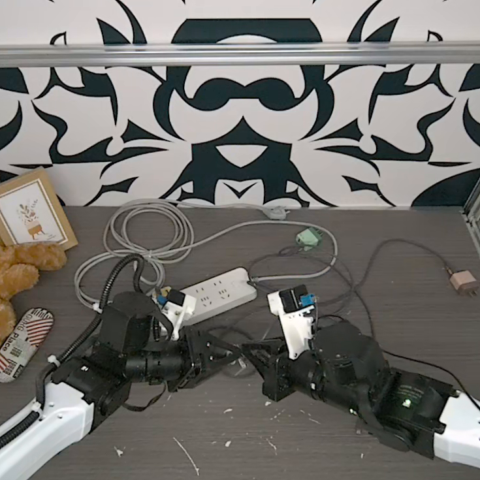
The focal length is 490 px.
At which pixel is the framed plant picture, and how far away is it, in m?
(27, 209), 1.073 m
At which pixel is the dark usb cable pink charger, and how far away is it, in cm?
(360, 273), 111.4 cm
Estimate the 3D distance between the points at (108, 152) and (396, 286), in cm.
71.6
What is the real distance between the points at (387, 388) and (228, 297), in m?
0.486
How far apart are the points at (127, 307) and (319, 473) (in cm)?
47.1
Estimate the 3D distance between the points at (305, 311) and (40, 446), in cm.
35.1
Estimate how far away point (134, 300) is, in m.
0.649
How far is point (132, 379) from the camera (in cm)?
63.5
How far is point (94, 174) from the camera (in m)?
1.182
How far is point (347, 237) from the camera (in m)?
1.170
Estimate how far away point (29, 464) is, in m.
0.504
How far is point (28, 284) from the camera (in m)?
0.984
